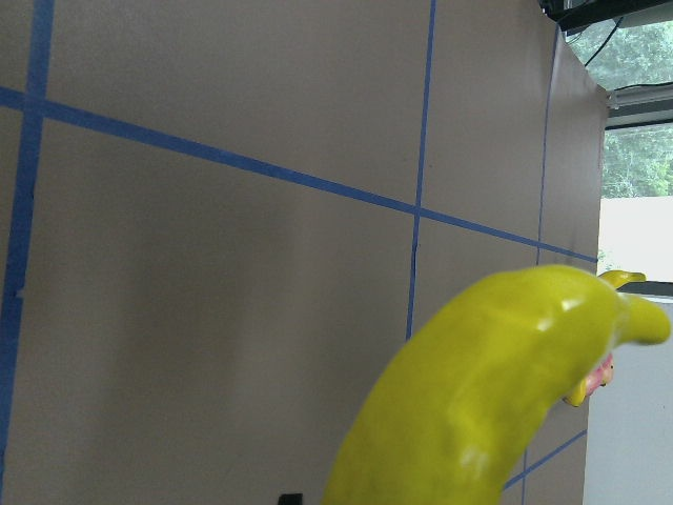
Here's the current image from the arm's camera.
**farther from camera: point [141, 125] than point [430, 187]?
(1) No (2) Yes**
(1)

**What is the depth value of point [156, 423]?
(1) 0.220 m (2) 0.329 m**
(2)

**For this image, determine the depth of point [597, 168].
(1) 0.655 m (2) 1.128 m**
(2)

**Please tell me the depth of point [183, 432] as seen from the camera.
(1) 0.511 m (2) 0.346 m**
(2)

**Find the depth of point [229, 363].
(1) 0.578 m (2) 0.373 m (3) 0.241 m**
(2)

